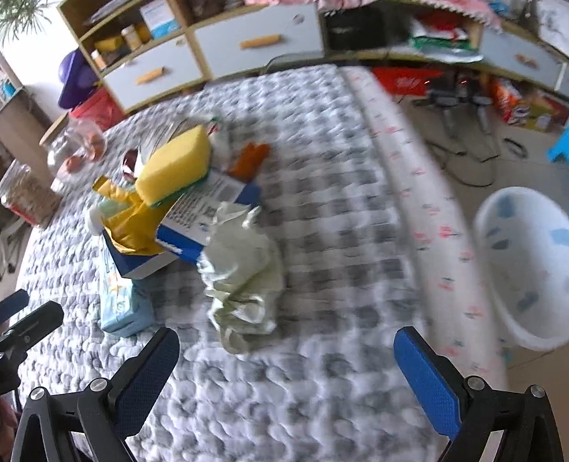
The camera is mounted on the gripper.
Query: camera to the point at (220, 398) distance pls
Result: roughly 0.166m
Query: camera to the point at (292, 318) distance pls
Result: roughly 0.190m
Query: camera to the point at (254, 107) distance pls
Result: roughly 0.353m
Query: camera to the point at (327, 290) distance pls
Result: roughly 0.195m
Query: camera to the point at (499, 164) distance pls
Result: roughly 0.585m
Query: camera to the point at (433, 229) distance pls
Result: roughly 0.208m
